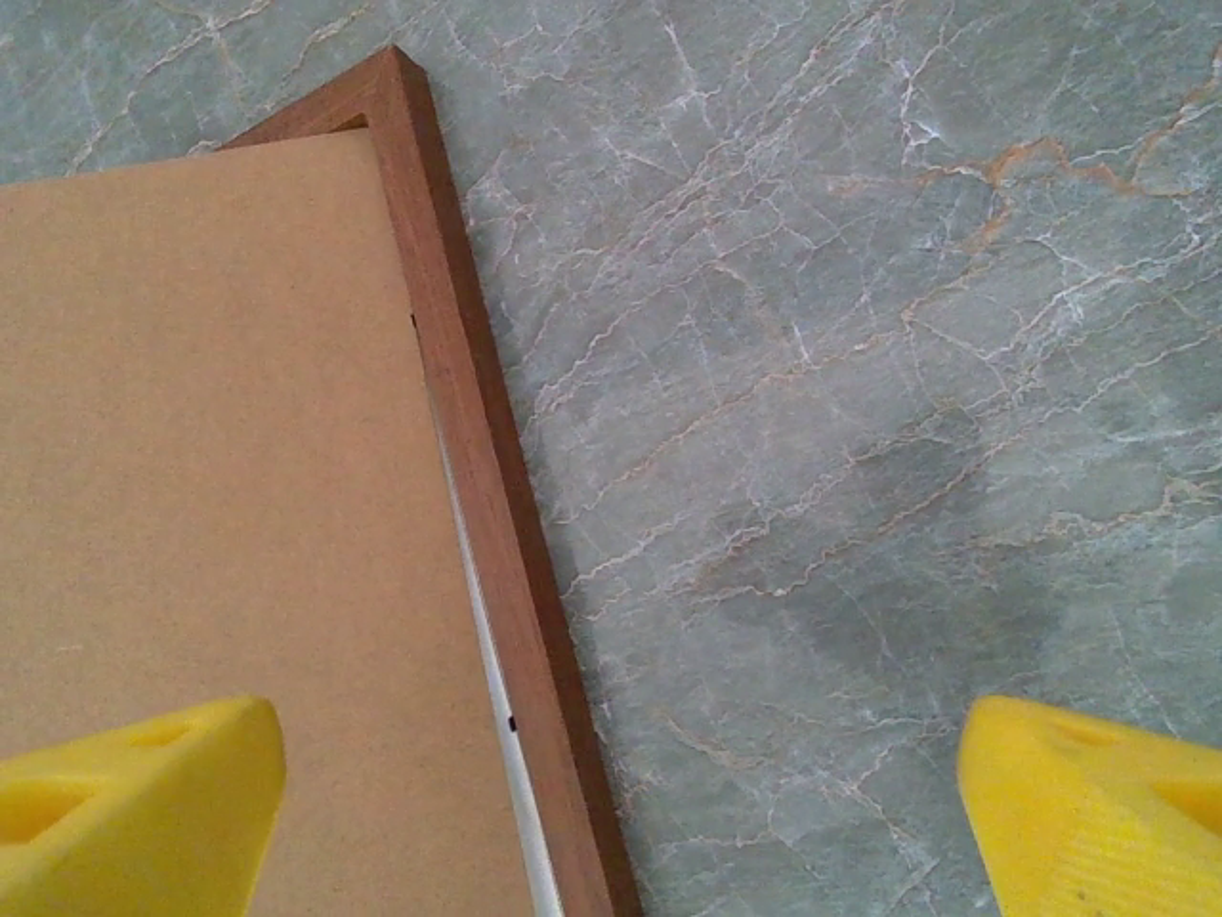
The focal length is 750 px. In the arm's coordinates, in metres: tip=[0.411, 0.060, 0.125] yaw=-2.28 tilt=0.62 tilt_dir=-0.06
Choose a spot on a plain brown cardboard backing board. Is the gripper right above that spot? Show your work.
Plain brown cardboard backing board: at (226, 524)
Going straight down, the gripper lands at: (784, 600)
Offset right in the picture ≈ -0.148 m
Offset up in the picture ≈ 0.018 m
Picture right, in the arm's axes = (cos(yaw), sin(yaw)) = (cos(-2.28), sin(-2.28)) = (-0.651, -0.759)
Picture up, in the arm's axes = (-sin(yaw), cos(yaw)) = (0.759, -0.651)
Move = offset right × picture right + offset up × picture up = -0.148 × (-0.651, -0.759) + 0.018 × (0.759, -0.651) = (0.110, 0.101) m
Target = tip + move = (0.411, 0.060) + (0.110, 0.101) = (0.521, 0.161) m
Length of the move = √(0.110² + 0.101²) = 0.149 m
Lined up (within 0.02 m)? 0.149 ≥ 0.02, so no
